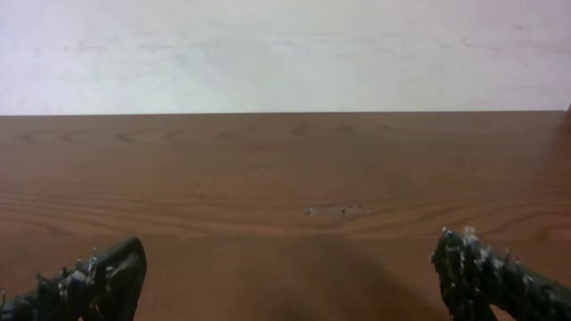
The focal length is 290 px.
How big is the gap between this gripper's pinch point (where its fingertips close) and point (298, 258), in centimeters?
21.2

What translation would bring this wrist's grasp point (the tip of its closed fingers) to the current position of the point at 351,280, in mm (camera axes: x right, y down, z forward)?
(64, 80, 177)

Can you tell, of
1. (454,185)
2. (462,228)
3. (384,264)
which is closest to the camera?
(384,264)

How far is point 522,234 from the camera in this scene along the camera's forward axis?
309mm

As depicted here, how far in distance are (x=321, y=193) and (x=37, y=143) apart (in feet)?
1.739

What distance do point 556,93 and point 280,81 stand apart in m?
0.544

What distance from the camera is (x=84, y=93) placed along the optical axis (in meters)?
0.612

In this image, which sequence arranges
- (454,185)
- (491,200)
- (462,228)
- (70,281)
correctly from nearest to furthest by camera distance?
(70,281)
(462,228)
(491,200)
(454,185)

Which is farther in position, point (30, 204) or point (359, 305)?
point (30, 204)

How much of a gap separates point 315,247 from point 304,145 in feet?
0.710

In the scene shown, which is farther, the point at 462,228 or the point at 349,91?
the point at 349,91

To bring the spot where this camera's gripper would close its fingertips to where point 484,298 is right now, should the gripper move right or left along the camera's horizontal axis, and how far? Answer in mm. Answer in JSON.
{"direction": "right", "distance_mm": 54}

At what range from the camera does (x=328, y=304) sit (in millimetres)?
252

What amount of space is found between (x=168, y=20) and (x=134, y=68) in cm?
12.3

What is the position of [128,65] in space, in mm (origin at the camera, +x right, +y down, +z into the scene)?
(-310, -188, 579)

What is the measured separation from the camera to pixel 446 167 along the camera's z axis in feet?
1.383

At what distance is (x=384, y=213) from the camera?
346 millimetres

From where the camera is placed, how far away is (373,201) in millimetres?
365

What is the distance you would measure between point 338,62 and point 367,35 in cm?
6.9

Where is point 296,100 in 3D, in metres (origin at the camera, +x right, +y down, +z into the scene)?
(0.029, -0.121, 0.598)

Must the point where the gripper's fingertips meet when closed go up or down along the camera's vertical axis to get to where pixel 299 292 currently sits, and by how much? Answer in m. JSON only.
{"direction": "down", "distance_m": 0.087}

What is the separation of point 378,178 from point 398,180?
2.6 centimetres

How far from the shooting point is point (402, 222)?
1.089 feet

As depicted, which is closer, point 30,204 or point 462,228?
point 462,228

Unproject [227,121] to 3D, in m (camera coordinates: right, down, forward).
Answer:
(-0.109, -0.074, 0.579)

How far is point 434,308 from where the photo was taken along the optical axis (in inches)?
9.64

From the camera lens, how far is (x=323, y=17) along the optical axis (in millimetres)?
519
